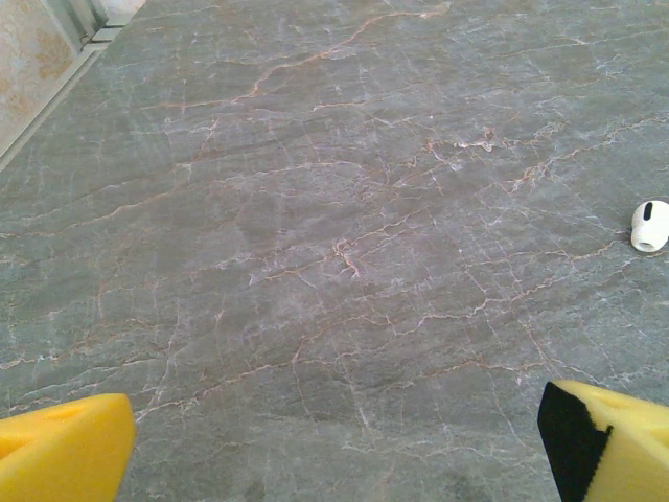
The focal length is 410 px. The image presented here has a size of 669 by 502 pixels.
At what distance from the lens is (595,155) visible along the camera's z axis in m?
0.221

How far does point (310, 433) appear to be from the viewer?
5.89 inches

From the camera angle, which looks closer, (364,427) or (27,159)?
(364,427)

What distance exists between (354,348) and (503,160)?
0.136 m

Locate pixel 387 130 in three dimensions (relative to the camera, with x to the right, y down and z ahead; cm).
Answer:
(3.5, -7.4, 24.8)

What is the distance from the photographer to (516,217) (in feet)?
0.657

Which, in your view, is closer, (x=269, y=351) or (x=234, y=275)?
(x=269, y=351)

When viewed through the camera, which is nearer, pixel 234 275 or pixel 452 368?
pixel 452 368

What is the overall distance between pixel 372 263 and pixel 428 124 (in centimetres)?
10.7

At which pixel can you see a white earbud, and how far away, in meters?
(648, 224), 0.179 meters

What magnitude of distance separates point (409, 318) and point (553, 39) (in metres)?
0.253

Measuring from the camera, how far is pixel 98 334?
0.182m

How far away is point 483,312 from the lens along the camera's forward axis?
172mm

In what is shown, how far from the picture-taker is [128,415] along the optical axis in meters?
0.090

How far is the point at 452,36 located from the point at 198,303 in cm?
27.0

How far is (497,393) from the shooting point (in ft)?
0.498

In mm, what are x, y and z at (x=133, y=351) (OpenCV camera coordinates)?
(-84, 43, 175)

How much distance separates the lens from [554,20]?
31.1cm
